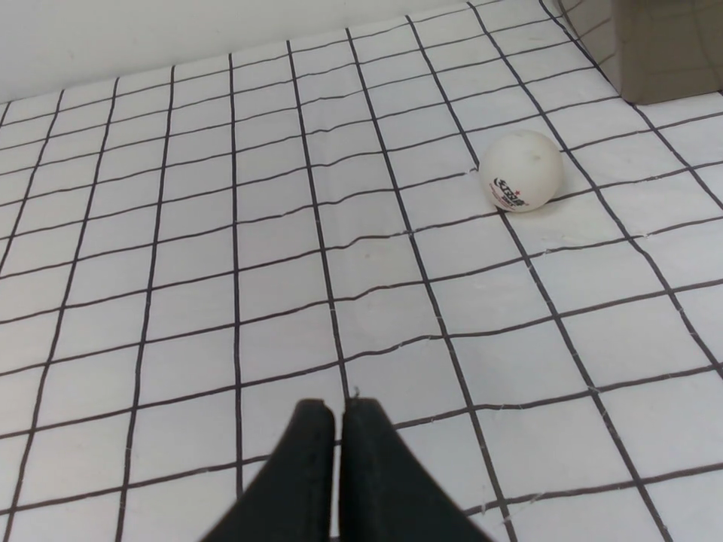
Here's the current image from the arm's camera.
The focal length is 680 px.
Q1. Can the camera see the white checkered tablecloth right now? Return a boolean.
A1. true

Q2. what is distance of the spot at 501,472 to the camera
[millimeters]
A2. approximately 246 mm

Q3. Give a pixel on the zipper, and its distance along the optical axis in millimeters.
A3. I can't see the zipper here.

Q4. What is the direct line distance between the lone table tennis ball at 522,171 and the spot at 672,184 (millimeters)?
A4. approximately 81 mm

